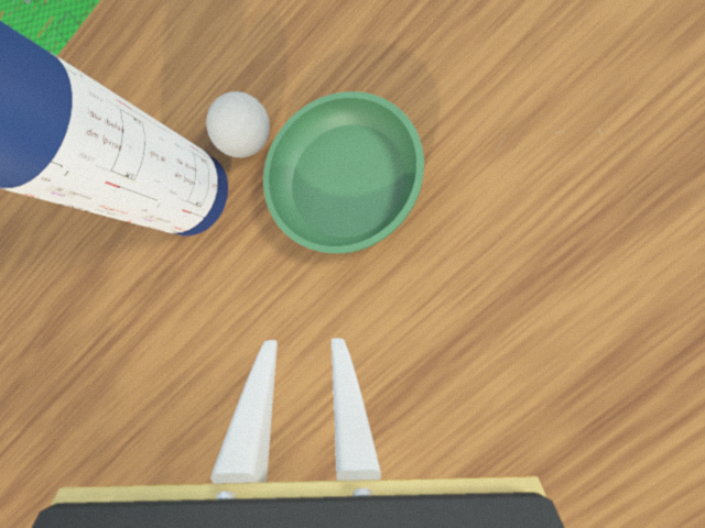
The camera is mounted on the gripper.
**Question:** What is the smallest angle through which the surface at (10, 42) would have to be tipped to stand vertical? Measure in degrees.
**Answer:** 25°.

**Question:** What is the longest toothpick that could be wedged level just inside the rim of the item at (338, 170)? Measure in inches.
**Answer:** 4 in.

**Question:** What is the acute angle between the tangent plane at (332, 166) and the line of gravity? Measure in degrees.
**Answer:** 90°.

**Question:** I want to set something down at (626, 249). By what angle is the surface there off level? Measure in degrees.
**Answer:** 0°.

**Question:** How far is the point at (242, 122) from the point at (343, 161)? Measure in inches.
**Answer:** 3 in.

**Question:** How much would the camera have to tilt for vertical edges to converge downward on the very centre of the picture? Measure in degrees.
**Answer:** 14°.

